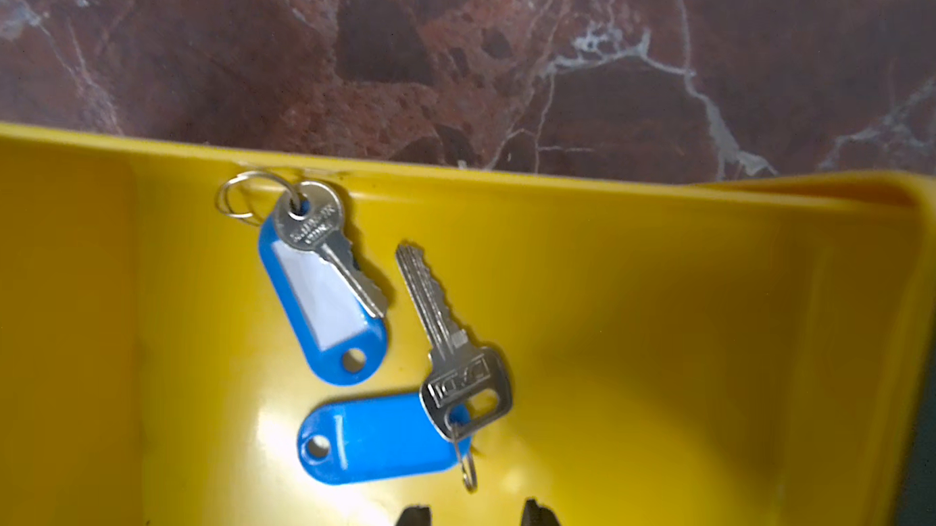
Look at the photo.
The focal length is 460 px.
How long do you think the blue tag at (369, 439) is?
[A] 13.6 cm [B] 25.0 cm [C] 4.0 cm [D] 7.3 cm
[C] 4.0 cm
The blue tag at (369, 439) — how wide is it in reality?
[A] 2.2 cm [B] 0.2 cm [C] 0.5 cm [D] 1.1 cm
[A] 2.2 cm
